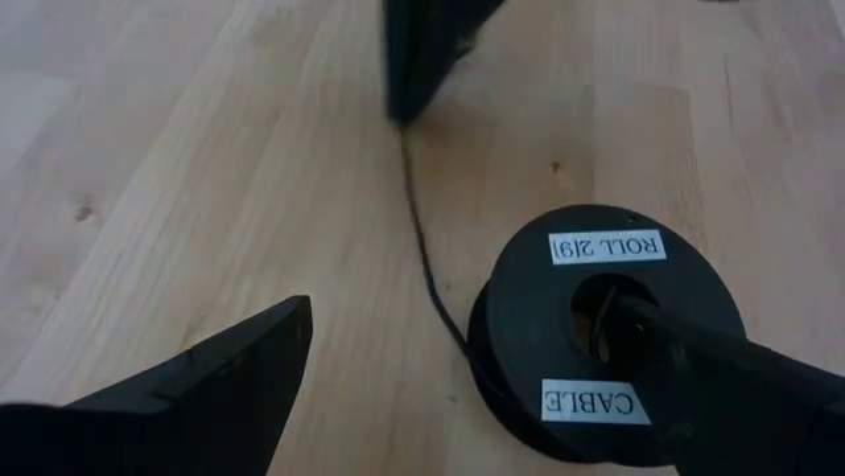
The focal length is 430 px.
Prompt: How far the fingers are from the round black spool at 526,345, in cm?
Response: Around 1.7 cm

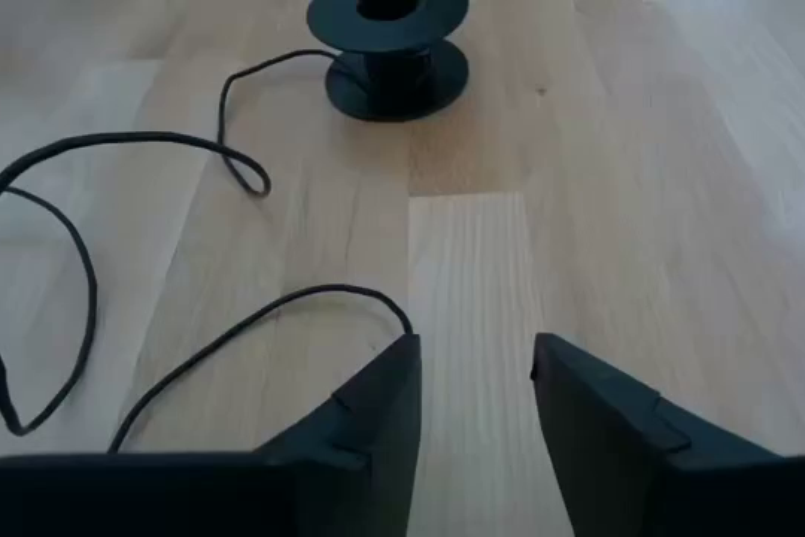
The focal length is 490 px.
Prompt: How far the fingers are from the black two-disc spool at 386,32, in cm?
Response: Around 14.7 cm

